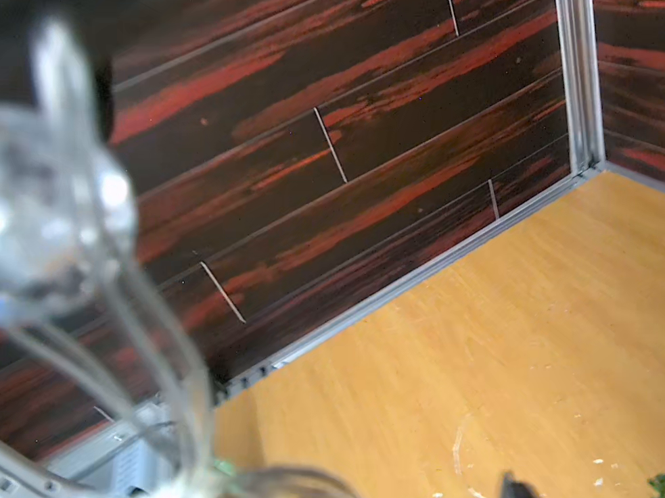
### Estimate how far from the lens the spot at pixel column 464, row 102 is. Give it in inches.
27 in

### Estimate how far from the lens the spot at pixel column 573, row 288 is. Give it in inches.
22 in

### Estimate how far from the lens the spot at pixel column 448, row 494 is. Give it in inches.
17 in

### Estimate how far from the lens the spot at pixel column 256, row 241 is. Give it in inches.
27 in

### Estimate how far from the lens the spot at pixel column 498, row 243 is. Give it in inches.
27 in

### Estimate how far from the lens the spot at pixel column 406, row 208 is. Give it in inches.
29 in

